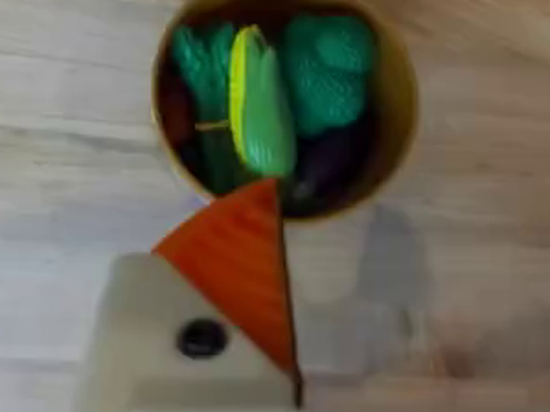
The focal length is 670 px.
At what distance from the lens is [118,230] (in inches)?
16.30

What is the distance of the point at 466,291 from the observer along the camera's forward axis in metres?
0.446

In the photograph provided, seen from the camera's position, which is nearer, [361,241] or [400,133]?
[400,133]

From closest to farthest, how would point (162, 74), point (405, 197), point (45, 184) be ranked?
point (162, 74)
point (45, 184)
point (405, 197)

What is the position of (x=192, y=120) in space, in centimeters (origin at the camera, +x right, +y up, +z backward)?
(-4.4, 4.6, -36.2)

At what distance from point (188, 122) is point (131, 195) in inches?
3.24

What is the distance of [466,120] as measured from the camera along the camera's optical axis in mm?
462

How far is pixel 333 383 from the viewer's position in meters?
0.424

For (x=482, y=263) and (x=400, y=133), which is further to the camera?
(x=482, y=263)

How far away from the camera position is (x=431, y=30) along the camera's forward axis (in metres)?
0.466

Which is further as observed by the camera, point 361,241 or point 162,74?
point 361,241

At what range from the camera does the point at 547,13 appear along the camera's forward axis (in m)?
0.484

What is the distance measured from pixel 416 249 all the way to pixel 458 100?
11.0 cm

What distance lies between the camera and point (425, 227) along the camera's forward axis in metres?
0.447

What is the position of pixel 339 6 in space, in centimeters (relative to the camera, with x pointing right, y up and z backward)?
(3.6, 11.0, -36.3)

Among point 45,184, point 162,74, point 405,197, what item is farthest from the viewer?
point 405,197

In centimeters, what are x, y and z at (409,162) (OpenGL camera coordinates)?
(9.1, 2.9, -45.1)

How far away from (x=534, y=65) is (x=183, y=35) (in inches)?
10.75

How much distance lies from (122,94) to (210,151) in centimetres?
9.8

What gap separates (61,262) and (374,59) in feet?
0.719

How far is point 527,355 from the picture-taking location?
1.468 ft

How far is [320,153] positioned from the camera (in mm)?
377

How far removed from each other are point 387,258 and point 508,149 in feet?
0.390
